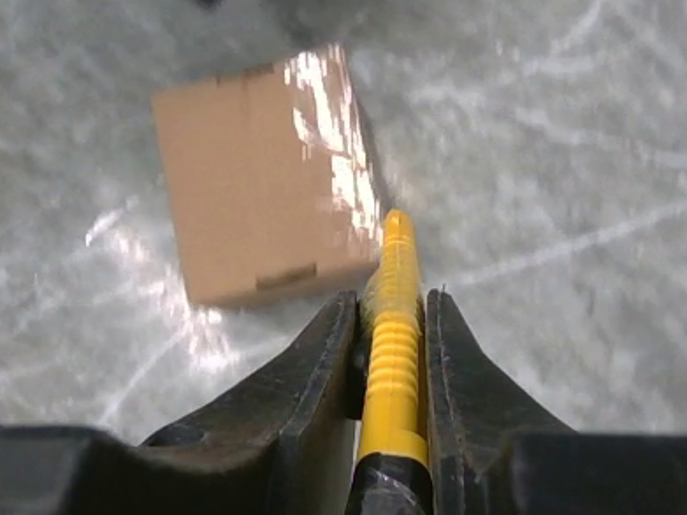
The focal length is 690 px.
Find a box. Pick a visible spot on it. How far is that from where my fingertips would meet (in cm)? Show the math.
Where the fingertips would meet: pixel (390, 308), depth ≈ 14.9 cm
Box: pixel (264, 152), depth ≈ 34.3 cm
Ahead = object depth - fingertip depth = 34.3 - 14.9 = 19.4 cm
Right of the fingertips ≈ -7.0 cm
Down from the fingertips ≈ -5.3 cm
Distance = sqrt(ahead^2 + right^2 + down^2) = sqrt(19.4^2 + (-7.0)^2 + (-5.3)^2) = 21.3 cm
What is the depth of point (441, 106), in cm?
40.7
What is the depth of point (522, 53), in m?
0.410
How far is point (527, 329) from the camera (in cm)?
38.5
